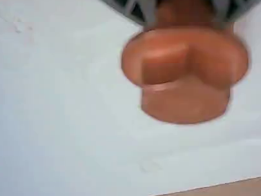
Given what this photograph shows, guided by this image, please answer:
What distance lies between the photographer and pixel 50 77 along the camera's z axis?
221 millimetres

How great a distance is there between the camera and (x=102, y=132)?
0.237 m

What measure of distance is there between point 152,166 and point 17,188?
4.35 inches

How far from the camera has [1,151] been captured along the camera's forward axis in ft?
0.768

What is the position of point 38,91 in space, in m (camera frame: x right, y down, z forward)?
(-0.073, -0.005, 0.225)

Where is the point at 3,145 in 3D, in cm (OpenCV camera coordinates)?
(-10.4, 3.9, 23.5)

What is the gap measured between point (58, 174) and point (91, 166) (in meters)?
0.029

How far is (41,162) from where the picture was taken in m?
0.239

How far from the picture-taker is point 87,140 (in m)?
0.240

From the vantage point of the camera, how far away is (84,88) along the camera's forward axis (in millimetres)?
223

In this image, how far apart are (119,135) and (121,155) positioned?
0.74 inches

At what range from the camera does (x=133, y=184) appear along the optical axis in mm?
253

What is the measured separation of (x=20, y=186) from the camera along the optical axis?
0.229 metres

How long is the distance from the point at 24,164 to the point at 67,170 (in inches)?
1.40

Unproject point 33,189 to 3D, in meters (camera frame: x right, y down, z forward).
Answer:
(-0.078, 0.073, 0.231)

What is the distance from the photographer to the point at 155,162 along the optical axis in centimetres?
24.7
